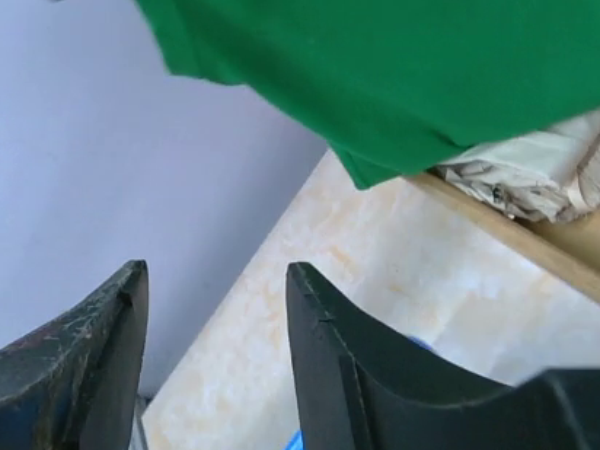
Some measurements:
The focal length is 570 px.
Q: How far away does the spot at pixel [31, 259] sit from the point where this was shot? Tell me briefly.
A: Roughly 715 mm.
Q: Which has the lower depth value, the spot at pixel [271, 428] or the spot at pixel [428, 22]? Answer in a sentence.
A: The spot at pixel [428, 22] sits closer.
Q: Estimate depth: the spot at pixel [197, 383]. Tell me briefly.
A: Depth: 750 mm.
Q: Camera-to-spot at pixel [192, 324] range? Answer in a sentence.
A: It's about 855 mm away.
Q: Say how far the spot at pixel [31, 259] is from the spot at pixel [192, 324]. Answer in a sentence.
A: The distance is about 257 mm.
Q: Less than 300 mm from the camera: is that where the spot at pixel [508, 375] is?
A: no
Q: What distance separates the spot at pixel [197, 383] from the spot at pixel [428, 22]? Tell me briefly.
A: About 560 mm apart.
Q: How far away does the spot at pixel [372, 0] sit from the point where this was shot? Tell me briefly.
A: 345 mm, roughly.
